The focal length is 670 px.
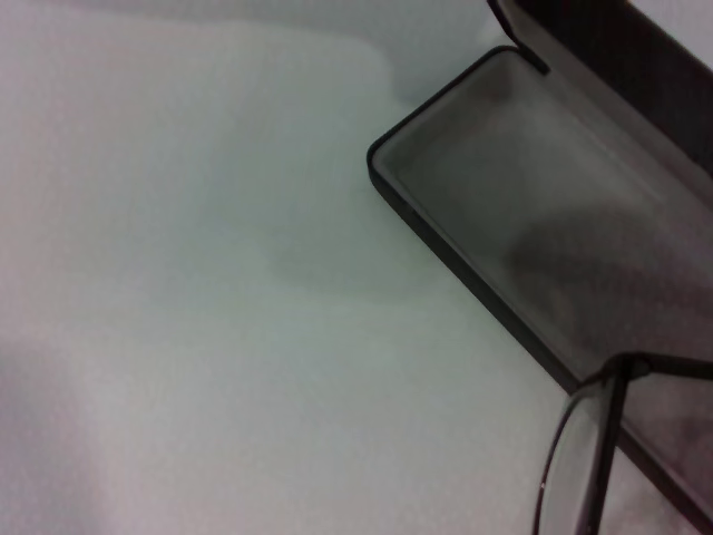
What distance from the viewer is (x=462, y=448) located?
204mm

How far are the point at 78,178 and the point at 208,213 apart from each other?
0.162 feet

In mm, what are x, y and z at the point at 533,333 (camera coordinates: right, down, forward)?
(51, 19, 203)

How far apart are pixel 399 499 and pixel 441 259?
0.247 ft

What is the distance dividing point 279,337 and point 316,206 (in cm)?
4.7

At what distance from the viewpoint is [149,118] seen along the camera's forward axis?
245mm

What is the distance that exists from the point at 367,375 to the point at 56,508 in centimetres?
10.3

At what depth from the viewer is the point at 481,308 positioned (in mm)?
216

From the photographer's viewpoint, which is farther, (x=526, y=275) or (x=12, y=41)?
(x=12, y=41)

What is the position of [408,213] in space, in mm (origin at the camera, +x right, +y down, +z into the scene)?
(14, -18, 218)

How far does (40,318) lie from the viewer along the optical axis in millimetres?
226

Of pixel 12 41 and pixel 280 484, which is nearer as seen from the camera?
pixel 280 484

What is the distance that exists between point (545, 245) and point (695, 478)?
0.253ft

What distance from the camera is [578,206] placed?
0.701 feet

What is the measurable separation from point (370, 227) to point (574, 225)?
0.215 ft

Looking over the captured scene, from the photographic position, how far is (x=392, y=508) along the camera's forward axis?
200 millimetres

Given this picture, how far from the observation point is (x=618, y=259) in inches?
8.17

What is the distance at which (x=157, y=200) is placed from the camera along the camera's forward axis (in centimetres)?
23.6

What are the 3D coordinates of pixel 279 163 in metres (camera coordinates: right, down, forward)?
(-0.030, -0.038, 0.237)

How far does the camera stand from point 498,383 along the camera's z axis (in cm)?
20.9
